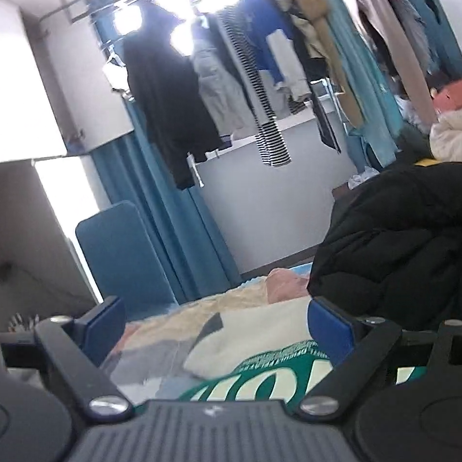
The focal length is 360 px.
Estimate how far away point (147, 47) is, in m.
1.30
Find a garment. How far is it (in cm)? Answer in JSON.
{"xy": [162, 77], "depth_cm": 133.9}
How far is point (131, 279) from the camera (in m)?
1.68
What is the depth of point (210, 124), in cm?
150.6
